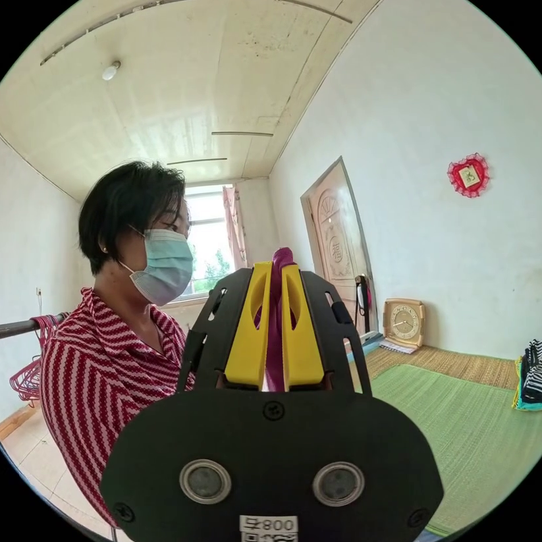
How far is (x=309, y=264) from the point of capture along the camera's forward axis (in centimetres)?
241.0

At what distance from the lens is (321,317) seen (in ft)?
0.265

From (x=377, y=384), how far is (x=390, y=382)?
0.075 metres

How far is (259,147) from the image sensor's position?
2345mm

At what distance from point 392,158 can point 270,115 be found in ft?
5.096

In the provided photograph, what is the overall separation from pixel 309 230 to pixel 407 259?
54.67 inches

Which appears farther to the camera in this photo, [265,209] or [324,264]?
[265,209]

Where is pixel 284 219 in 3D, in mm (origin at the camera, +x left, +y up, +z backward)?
(-215, 833, -2935)

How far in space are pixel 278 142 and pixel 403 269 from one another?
2336 millimetres

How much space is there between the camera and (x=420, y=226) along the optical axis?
0.957m

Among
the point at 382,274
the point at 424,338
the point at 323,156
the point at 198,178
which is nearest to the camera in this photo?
the point at 424,338

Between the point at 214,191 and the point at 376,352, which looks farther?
the point at 214,191

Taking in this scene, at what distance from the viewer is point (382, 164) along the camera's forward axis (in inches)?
43.48

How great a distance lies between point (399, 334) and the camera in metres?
1.153

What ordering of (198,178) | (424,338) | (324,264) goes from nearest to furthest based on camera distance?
1. (424,338)
2. (324,264)
3. (198,178)

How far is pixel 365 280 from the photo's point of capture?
59.82 inches

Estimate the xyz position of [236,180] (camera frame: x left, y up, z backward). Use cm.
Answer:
(61.5, 161.8, -306.6)

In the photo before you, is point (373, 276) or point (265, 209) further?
point (265, 209)

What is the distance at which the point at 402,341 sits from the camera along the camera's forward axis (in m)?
1.110

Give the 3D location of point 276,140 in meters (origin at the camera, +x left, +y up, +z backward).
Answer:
(-0.077, 1.844, -2.245)

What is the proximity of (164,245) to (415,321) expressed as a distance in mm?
1445

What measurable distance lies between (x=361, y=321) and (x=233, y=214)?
2482 mm

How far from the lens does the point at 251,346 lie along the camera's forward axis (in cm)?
7.0
